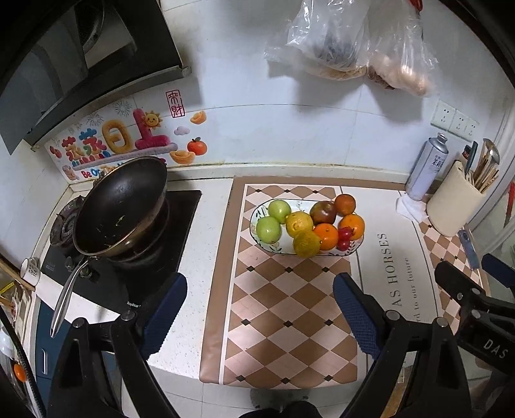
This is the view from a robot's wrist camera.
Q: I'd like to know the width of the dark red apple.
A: 0.063 m
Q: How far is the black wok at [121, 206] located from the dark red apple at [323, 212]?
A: 0.549 m
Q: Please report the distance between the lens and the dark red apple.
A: 0.431 m
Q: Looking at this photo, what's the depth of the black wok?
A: 0.476 m
